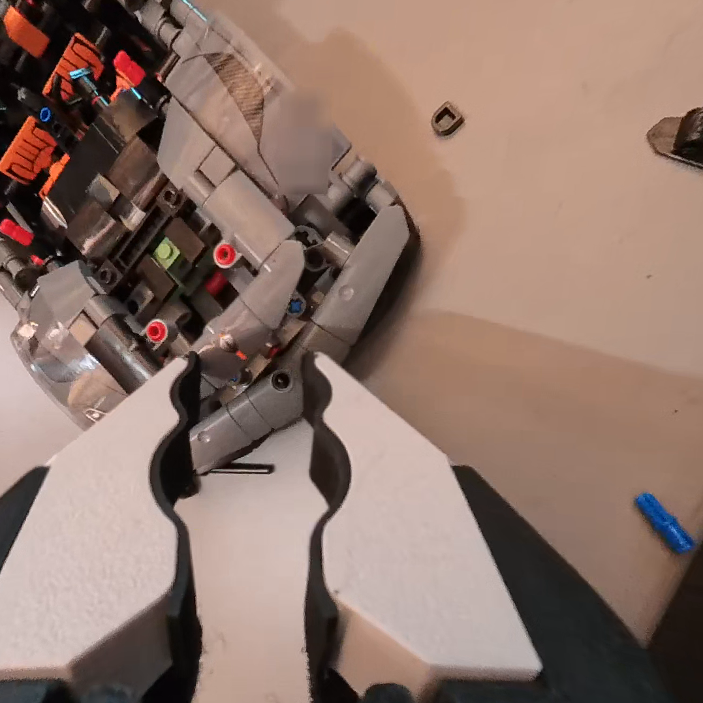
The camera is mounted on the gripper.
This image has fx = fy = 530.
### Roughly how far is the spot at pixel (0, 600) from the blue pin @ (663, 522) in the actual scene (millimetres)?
153 mm

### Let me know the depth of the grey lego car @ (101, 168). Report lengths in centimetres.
16.5 cm

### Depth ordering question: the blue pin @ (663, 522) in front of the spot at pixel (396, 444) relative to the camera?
No

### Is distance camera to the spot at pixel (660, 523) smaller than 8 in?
Yes

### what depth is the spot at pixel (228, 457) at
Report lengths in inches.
6.5 in

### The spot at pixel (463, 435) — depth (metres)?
0.169 m

